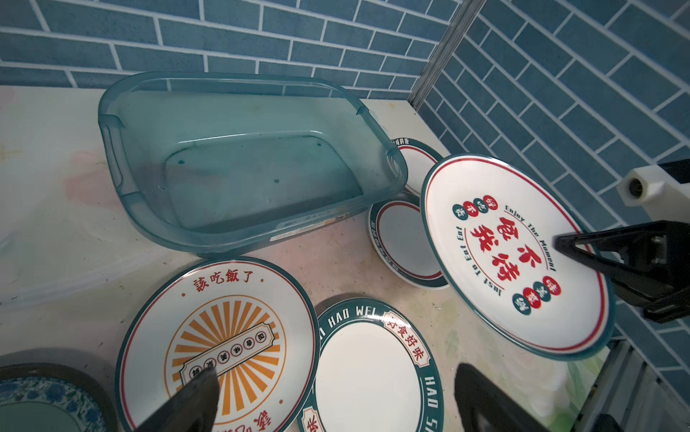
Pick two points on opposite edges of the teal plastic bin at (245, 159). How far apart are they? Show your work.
Physical span ≈ 36.2 cm
Edges: (108, 164), (405, 164)
Span in the image = 405 - 108 = 297 px
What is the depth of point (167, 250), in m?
0.28
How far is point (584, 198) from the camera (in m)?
0.50
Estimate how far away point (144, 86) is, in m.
0.29
